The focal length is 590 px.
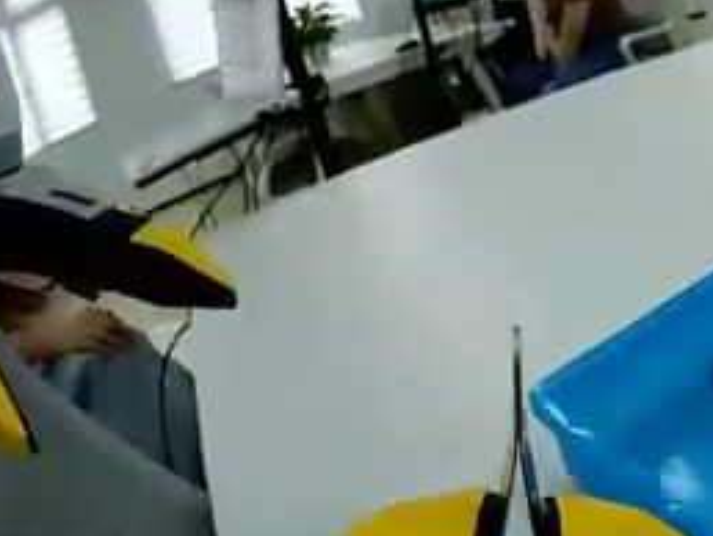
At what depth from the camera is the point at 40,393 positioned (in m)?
0.26

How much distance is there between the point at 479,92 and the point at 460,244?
2.05 m

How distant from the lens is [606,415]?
8.82 inches

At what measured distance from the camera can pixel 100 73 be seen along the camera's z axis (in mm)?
3811

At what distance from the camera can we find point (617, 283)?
34.1 cm

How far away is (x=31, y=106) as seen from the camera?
3.75 meters

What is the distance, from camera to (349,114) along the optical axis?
273.2 centimetres

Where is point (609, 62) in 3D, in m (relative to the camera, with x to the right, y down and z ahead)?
(0.841, -0.705, 1.764)

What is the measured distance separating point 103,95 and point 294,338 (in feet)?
13.44

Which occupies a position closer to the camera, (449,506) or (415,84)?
(449,506)

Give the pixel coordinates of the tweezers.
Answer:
(523,457)

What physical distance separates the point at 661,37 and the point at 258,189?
1581mm

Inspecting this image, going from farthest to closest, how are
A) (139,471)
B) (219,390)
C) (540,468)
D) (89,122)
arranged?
(89,122)
(219,390)
(139,471)
(540,468)

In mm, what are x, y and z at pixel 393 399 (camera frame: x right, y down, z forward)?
(19, 74, 327)

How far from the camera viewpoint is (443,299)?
40.5 cm

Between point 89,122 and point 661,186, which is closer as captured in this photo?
point 661,186

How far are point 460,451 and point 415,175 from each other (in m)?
0.44

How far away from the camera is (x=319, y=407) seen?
345 mm
